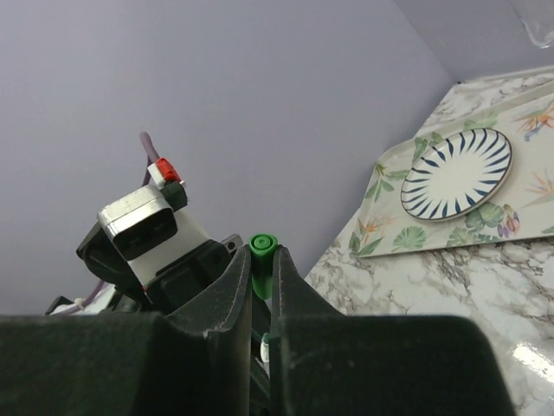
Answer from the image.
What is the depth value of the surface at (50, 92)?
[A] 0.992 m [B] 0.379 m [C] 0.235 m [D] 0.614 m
[D]
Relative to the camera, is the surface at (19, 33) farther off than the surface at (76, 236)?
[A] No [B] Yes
[A]
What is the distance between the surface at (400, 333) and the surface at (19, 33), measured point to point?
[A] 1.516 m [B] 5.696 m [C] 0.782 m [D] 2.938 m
[C]
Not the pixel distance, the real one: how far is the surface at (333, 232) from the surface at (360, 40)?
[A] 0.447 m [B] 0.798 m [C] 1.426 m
[A]
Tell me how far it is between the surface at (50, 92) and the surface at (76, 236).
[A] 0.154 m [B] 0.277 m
[B]
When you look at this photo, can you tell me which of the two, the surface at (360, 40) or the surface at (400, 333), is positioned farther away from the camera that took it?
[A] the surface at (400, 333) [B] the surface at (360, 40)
[B]
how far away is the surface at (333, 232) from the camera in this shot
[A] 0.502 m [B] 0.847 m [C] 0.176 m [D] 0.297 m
[B]
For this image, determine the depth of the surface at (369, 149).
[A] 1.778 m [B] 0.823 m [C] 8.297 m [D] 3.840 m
[B]
